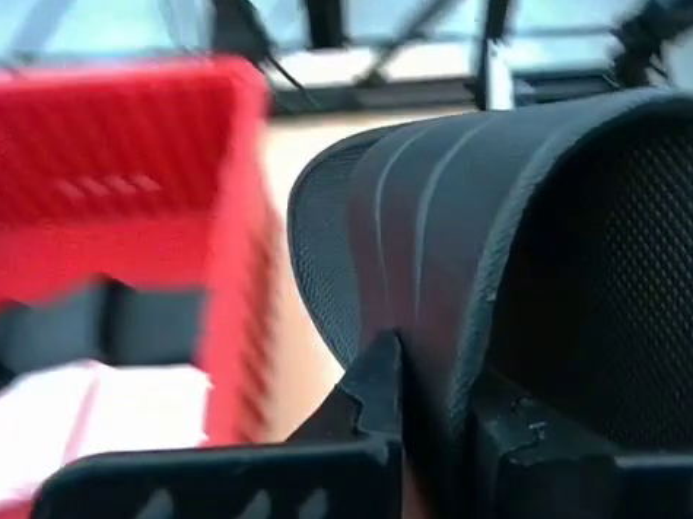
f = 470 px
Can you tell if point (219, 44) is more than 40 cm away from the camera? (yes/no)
Yes.

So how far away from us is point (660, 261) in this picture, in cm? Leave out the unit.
11.4

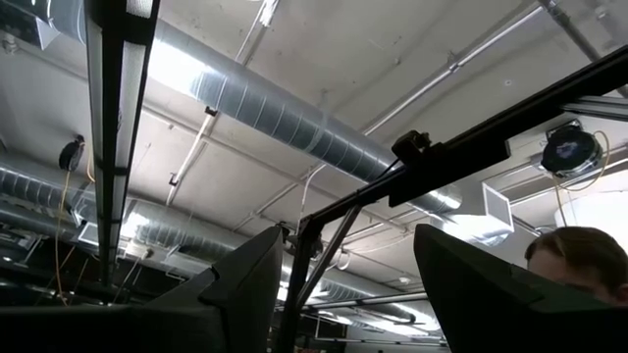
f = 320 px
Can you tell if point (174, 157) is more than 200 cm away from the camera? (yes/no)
Yes.

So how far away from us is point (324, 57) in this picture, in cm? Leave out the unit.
207.2

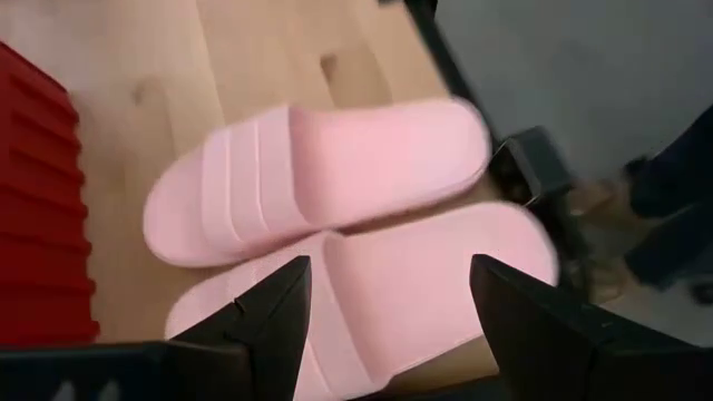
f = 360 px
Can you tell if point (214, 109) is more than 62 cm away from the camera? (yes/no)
No.

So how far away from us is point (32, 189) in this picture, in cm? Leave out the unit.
25.0

